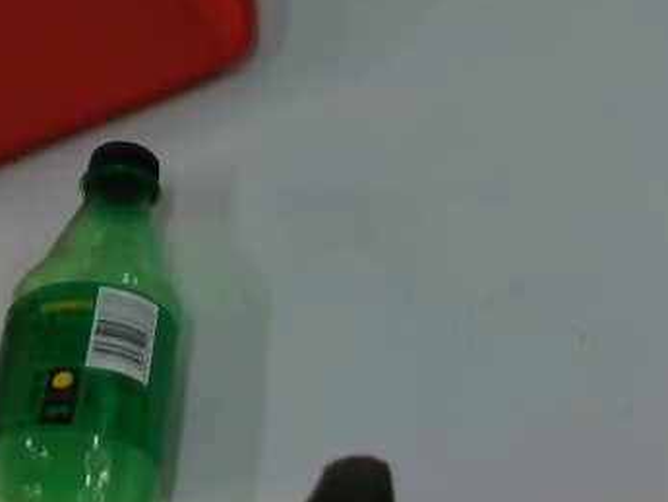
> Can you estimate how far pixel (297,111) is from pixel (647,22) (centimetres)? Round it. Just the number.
18
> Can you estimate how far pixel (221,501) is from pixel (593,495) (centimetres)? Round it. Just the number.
13
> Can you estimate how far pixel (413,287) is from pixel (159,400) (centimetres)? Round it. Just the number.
11
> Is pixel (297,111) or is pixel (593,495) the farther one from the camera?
pixel (297,111)
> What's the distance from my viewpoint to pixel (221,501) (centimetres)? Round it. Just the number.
44
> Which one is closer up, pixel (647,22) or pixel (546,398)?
pixel (546,398)
